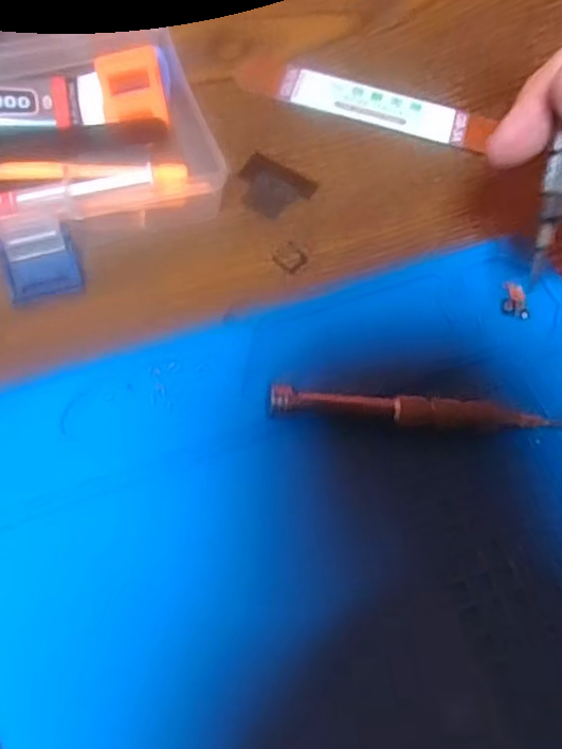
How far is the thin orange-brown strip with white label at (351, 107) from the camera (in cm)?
26.8
